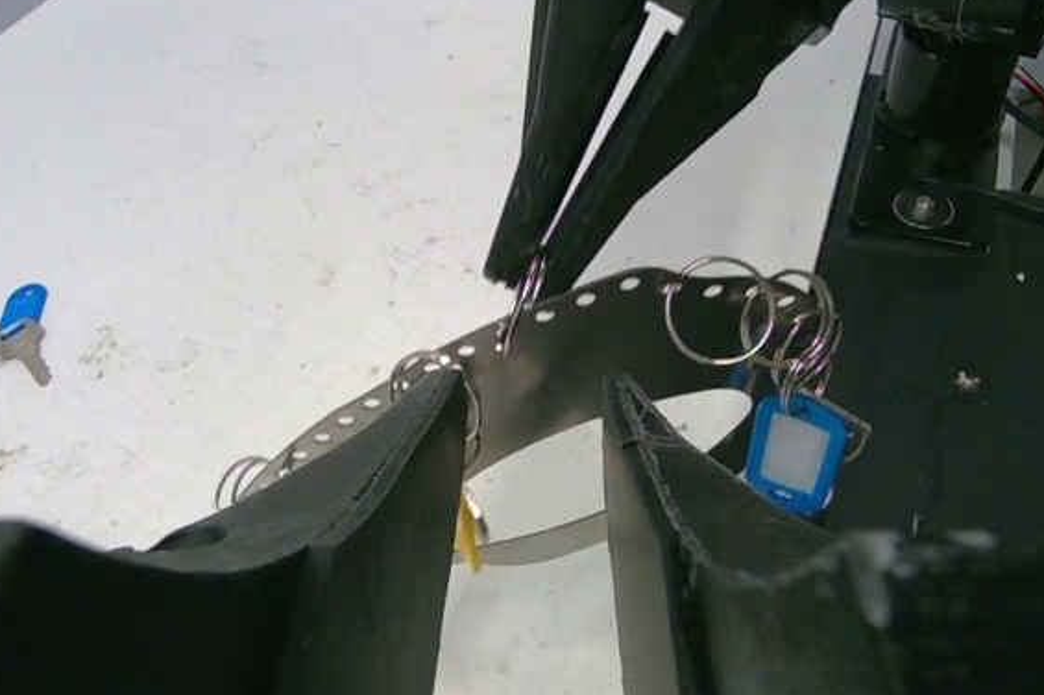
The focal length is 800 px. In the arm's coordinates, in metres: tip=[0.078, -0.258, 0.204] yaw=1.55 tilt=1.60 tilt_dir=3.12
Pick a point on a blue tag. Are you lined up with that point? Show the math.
Blue tag: pixel (26, 300)
Spot straight below the gripper: (599, 687)
Gap right in the image ~ -0.330 m
Gap up in the image ~ 0.213 m
Image right, in the arm's axes = (cos(yaw), sin(yaw)) = (cos(1.55), sin(1.55)) = (0.021, 1.000)
Image up, in the arm's axes = (-sin(yaw), cos(yaw)) = (-1.000, 0.021)
Move = gap right * image right + gap up * image up = -0.330 * (0.021, 1.000) + 0.213 * (-1.000, 0.021) = (-0.220, -0.326) m
Goal = tip + move = (0.078, -0.258) + (-0.220, -0.326) = (-0.142, -0.584) m
Length of the move = sqrt((-0.220)**2 + (-0.326)**2) = 0.393 m
Lined up (within 0.02 m)? 0.393 >= 0.02, so no
